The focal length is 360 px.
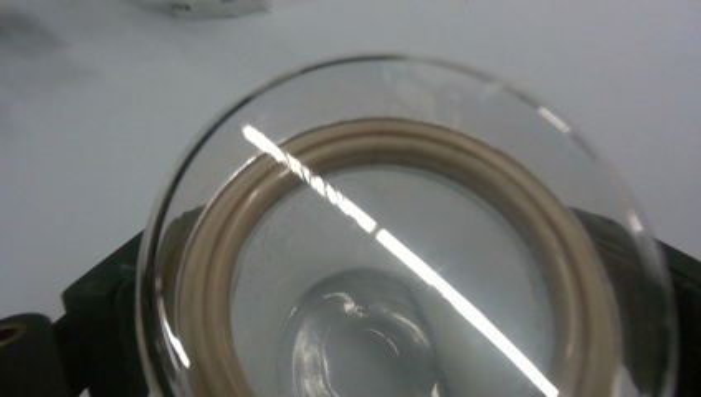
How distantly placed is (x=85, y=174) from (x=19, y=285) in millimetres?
63

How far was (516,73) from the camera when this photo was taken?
24.1cm

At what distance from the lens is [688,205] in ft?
0.600

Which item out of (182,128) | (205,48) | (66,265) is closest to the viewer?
(66,265)

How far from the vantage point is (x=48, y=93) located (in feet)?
0.761

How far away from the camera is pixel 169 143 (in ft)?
0.684

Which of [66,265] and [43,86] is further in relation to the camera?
[43,86]

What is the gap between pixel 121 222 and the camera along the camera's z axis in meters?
0.180

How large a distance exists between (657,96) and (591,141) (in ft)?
0.220

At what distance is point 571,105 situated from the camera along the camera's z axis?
224mm

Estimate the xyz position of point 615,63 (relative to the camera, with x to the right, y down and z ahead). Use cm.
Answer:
(18.4, -9.3, 24.6)

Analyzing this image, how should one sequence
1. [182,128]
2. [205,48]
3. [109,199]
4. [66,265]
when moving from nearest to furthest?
1. [66,265]
2. [109,199]
3. [182,128]
4. [205,48]

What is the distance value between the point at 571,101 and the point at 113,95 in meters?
0.294

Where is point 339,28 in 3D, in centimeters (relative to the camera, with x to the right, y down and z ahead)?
(-0.8, -12.8, 27.1)

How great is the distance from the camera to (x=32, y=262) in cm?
16.8

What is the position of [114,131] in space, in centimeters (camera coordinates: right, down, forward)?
(-14.1, -4.0, 21.4)

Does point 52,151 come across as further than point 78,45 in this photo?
No

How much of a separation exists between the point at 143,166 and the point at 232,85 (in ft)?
0.254

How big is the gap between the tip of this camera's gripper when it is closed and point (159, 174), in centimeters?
14.2

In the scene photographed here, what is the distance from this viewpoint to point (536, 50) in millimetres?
256

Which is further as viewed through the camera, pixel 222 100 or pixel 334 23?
pixel 334 23

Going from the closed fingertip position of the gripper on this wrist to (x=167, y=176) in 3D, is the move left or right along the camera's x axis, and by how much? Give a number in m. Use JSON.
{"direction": "left", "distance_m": 0.108}

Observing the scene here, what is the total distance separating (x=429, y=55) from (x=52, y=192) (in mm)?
244

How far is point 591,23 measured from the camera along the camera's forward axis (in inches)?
10.74

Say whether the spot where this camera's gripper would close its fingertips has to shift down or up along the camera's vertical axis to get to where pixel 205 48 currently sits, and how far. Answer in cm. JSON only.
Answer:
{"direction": "up", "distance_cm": 11.4}

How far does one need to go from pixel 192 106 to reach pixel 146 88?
39 millimetres

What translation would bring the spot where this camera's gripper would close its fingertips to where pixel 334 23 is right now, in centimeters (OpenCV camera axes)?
(-2.0, -14.0, 16.2)
